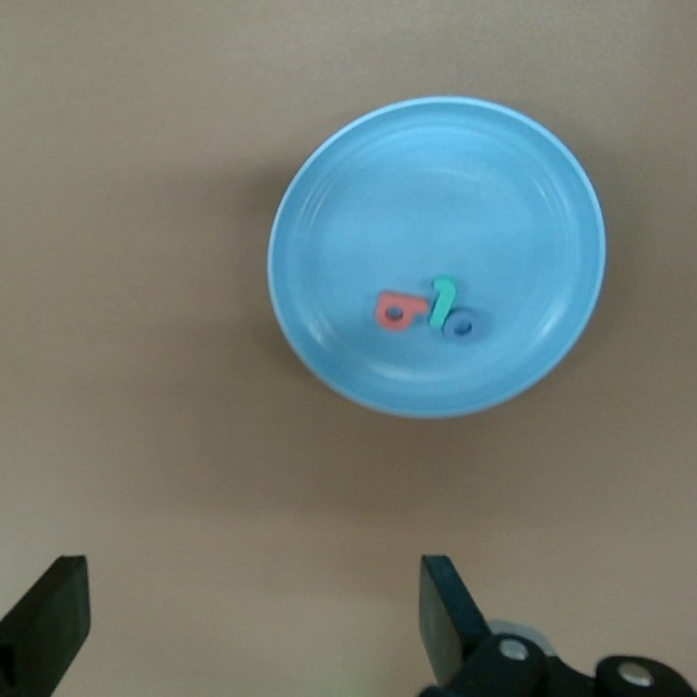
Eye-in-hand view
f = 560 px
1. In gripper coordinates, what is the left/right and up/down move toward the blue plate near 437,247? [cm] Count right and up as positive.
10.0, 11.2
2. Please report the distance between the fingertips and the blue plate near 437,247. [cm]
24.7
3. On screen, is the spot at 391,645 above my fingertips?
no
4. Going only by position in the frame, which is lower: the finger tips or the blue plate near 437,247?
the finger tips
